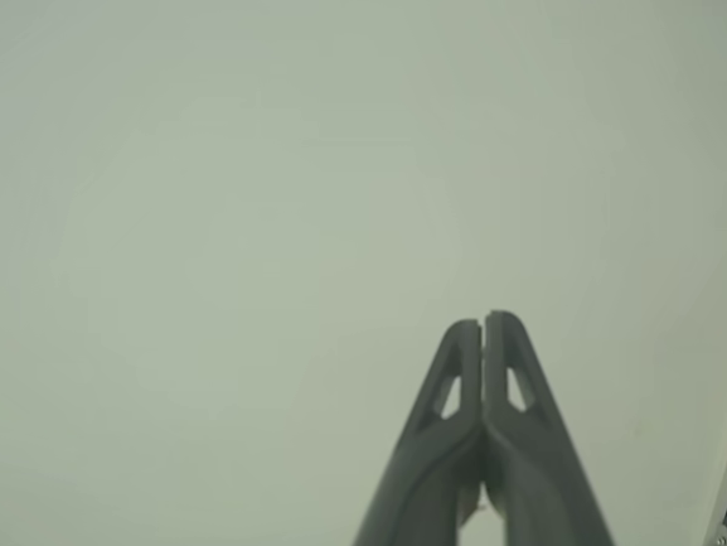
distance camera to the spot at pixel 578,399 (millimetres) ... 788
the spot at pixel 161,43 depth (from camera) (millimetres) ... 628
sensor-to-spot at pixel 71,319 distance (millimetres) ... 772
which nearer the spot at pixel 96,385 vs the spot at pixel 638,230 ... spot at pixel 638,230
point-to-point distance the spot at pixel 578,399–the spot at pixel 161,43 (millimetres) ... 627
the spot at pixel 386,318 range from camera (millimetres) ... 749
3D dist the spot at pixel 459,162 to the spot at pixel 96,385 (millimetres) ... 512
